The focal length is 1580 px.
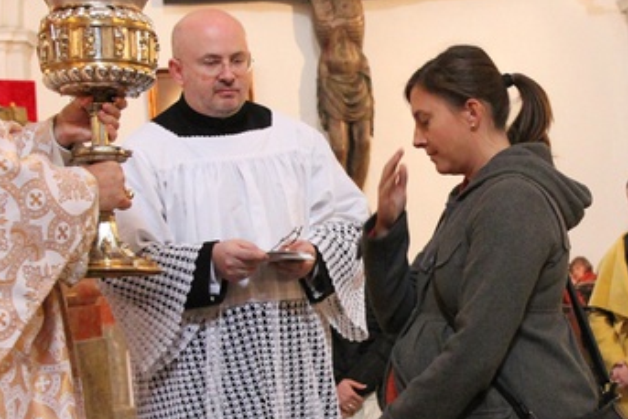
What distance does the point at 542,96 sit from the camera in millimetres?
3980

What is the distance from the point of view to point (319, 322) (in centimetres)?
423

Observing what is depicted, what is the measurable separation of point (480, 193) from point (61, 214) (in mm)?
840

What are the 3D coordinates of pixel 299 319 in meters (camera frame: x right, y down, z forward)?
(-0.04, 0.29, 4.17)

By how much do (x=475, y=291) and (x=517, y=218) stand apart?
17 centimetres

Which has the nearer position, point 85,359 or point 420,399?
point 420,399

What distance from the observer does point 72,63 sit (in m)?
3.48

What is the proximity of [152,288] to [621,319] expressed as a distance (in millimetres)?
2135

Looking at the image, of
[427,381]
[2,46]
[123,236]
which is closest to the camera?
[427,381]

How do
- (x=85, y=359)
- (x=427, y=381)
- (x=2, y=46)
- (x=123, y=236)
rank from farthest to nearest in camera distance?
1. (x=2, y=46)
2. (x=85, y=359)
3. (x=123, y=236)
4. (x=427, y=381)

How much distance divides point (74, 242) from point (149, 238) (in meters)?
0.92

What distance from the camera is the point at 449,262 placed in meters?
3.26

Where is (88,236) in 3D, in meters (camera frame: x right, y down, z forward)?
(-0.45, 0.06, 3.21)

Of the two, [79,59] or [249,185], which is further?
[249,185]

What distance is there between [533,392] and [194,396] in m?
1.19

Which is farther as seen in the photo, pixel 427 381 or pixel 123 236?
pixel 123 236

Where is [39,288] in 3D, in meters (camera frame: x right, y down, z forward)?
(-0.53, 0.15, 3.14)

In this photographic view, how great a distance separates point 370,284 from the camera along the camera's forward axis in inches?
140

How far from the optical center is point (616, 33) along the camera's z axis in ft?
50.4

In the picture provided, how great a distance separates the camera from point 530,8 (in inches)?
604

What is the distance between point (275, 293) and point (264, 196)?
0.91 feet

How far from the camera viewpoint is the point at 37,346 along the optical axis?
3244 millimetres

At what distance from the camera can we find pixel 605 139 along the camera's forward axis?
1530 centimetres
